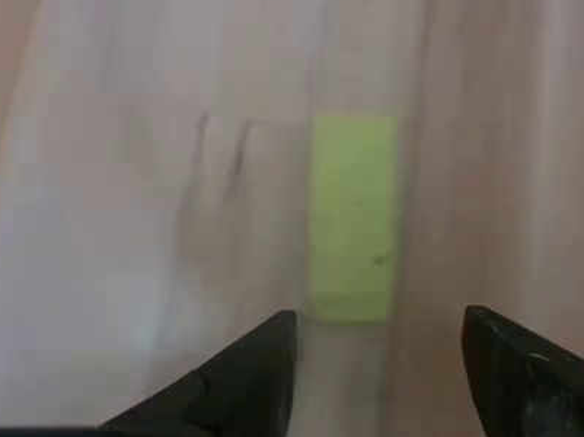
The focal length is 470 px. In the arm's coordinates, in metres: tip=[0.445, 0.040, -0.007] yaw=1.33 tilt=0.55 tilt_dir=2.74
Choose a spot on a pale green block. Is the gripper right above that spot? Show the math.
Pale green block: pixel (351, 216)
Going straight down, the gripper lands at: (381, 326)
Gap right in the picture ≈ -0.008 m
Gap up in the picture ≈ 0.028 m
Picture right, in the arm's axes = (cos(yaw), sin(yaw)) = (cos(1.33), sin(1.33)) = (0.238, 0.971)
Picture up, in the arm's axes = (-sin(yaw), cos(yaw)) = (-0.971, 0.238)
Move = gap right × picture right + gap up × picture up = -0.008 × (0.238, 0.971) + 0.028 × (-0.971, 0.238) = (-0.029, -0.001) m
Target = tip + move = (0.445, 0.040) + (-0.029, -0.001) = (0.416, 0.039) m
Distance to move = √((-0.029)² + (-0.001)²) = 0.029 m
Lined up (within 0.02 m)? 0.029 ≥ 0.02, so no
